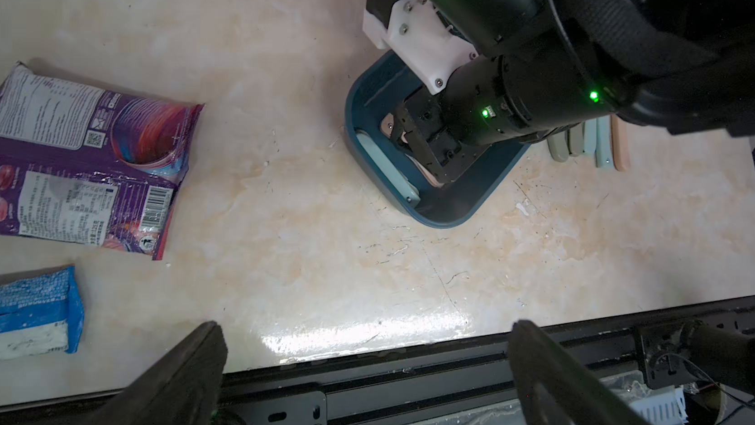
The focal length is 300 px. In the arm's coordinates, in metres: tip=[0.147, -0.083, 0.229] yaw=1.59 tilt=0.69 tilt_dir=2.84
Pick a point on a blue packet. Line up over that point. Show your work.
Blue packet: at (22, 318)
Going straight down, the gripper lands at: (306, 267)
Offset right in the image ≈ -0.214 m
Offset up in the image ≈ -0.027 m
Image right, in the arm's axes = (cos(yaw), sin(yaw)) = (cos(1.59), sin(1.59)) = (-0.019, 1.000)
Image up, in the arm's axes = (-sin(yaw), cos(yaw)) = (-1.000, -0.019)
Move = offset right · image right + offset up · image up = -0.214 · (-0.019, 1.000) + (-0.027) · (-1.000, -0.019) = (0.031, -0.213) m
New position = tip + move = (0.147, -0.083) + (0.031, -0.213) = (0.178, -0.296) m
Distance to move = √(0.031² + (-0.213)²) = 0.215 m
Already lined up (within 0.02 m)? 0.215 ≥ 0.02, so no
